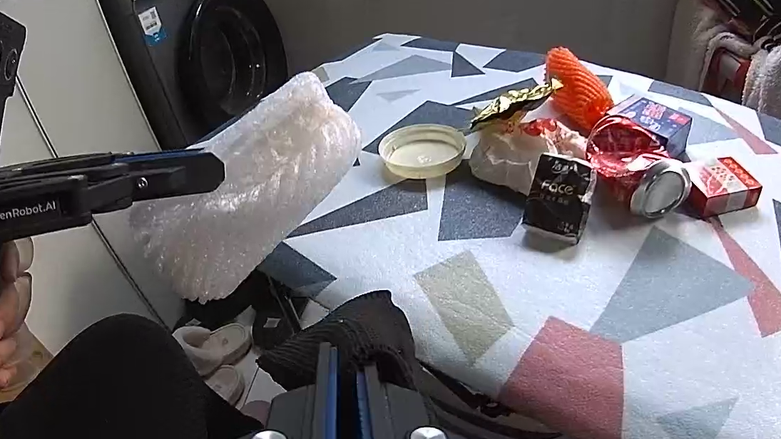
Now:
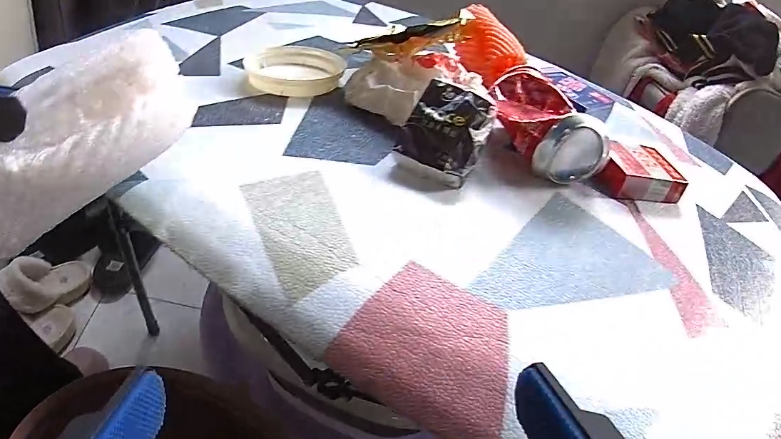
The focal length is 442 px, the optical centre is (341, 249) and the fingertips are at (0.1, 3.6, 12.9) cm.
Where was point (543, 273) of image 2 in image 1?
[646, 305]
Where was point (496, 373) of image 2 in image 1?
[615, 391]
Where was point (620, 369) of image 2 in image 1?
[705, 374]
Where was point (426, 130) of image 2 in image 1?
[545, 202]
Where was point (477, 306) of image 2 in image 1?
[599, 343]
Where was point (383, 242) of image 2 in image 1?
[528, 304]
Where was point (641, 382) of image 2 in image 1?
[723, 381]
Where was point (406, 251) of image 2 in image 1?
[546, 309]
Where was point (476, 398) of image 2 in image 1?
[603, 411]
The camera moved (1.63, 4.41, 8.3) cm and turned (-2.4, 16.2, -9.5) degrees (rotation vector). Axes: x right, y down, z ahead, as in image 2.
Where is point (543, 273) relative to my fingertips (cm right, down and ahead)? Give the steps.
Same point in image 1: (646, 305)
Lens distortion: too large to triangulate
Depth ~ 22.6 cm
Right of the camera ~ 11.2 cm
Down from the camera ~ 1.3 cm
Offset = (right, down, depth) - fingertips = (11.2, 1.3, 22.6) - (0.1, 3.6, 12.9) = (11.1, -2.3, 9.7) cm
Between the fingers? no
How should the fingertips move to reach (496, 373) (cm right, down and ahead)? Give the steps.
Same point in image 1: (615, 391)
Lens distortion: too large to triangulate
Depth ~ 17.7 cm
Right of the camera ~ 6.7 cm
Down from the camera ~ 5.3 cm
Offset = (right, down, depth) - fingertips = (6.7, 5.3, 17.7) - (0.1, 3.6, 12.9) = (6.6, 1.7, 4.8) cm
Between the fingers? no
